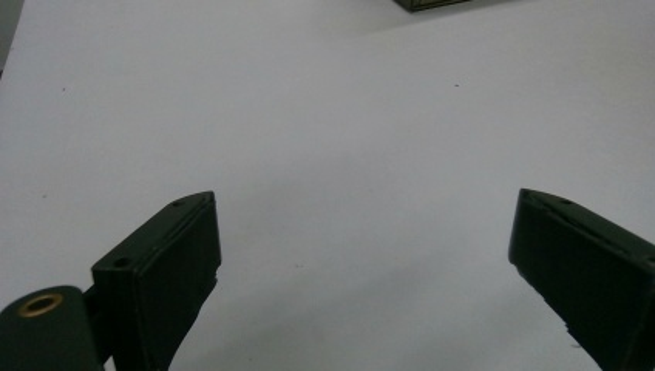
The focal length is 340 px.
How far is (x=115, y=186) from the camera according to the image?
161 millimetres

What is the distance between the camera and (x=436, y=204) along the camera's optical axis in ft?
0.506

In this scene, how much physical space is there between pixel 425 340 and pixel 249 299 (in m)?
0.066

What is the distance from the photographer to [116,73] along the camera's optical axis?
0.720 feet

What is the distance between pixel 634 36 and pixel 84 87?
38.7 centimetres

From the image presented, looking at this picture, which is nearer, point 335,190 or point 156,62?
point 335,190

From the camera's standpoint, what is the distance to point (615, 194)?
158mm

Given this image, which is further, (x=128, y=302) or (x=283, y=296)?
(x=283, y=296)

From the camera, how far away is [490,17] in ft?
0.881

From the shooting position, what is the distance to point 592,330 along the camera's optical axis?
0.068m

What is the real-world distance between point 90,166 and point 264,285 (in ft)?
0.375

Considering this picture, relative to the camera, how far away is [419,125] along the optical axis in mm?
188

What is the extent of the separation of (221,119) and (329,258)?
10.6 centimetres

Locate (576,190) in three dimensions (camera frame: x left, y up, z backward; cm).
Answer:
(-11.9, -0.2, -15.9)

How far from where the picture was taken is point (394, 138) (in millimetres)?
182

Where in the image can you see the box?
(433, 3)

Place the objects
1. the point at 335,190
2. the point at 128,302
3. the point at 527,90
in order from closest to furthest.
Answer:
the point at 128,302 < the point at 335,190 < the point at 527,90

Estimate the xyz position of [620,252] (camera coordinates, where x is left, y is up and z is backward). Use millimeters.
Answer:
(-54, -12, -62)
